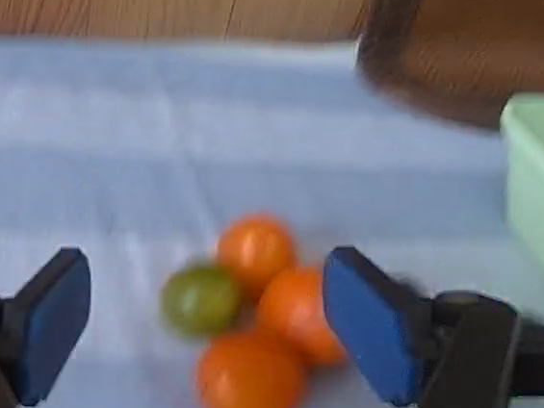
**Question:** Pushing a blind up over this picture from the bottom, which disappears first: the small orange at x=249, y=379 or the green fruit at x=201, y=297?
**Answer:** the small orange

**Question:** Turn the image upside down: which of the green fruit at x=201, y=297 or the small orange at x=249, y=379 would now appear higher?
**Answer:** the small orange

